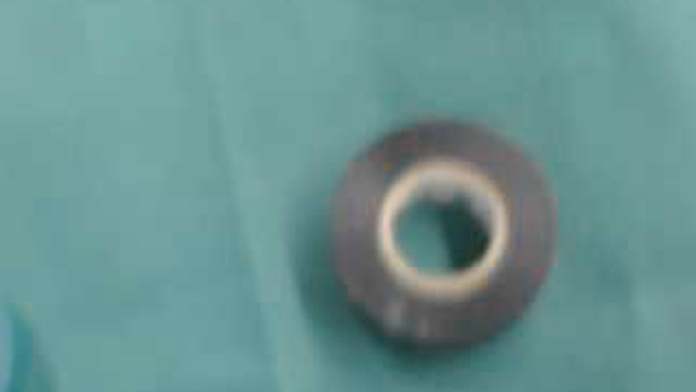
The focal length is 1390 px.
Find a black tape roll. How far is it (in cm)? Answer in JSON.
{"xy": [467, 165], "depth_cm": 41.3}
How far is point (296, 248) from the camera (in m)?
0.430
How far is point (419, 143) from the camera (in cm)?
41.5
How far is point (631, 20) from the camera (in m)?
0.439
